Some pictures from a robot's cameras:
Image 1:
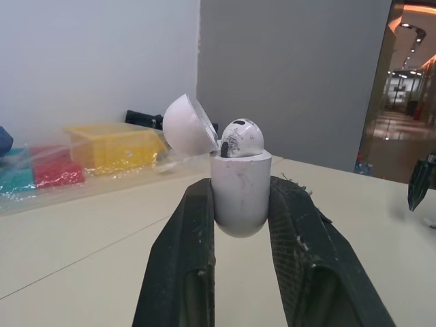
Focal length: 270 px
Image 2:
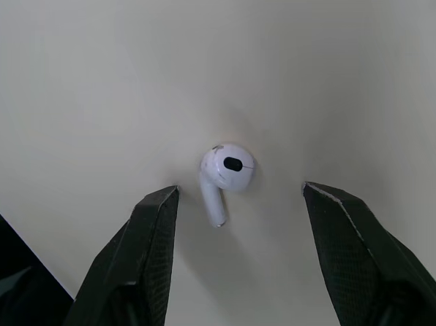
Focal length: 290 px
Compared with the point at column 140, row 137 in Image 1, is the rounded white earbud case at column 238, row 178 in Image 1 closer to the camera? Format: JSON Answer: {"estimate": true}
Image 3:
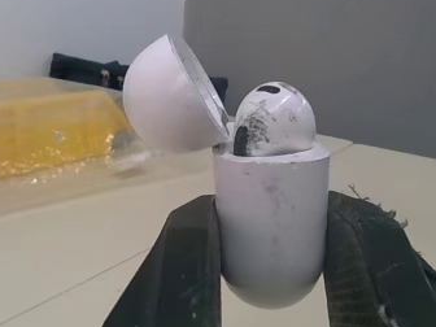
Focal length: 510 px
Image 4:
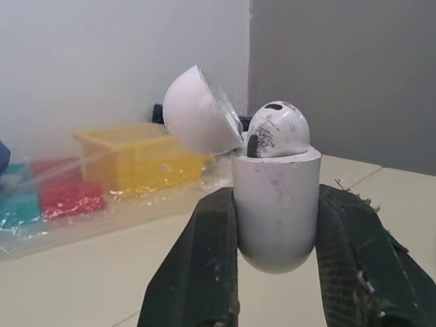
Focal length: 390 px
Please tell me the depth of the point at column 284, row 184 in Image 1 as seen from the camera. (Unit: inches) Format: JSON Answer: {"estimate_in": 3.4}
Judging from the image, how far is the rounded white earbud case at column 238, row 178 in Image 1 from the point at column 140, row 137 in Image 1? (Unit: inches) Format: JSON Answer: {"estimate_in": 20.2}
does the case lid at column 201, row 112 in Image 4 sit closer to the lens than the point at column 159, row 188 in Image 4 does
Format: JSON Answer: {"estimate": true}
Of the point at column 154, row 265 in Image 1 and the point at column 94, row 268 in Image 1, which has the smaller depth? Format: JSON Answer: {"estimate": "point at column 154, row 265 in Image 1"}
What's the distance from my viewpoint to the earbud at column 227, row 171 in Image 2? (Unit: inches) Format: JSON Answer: {"estimate_in": 3.6}
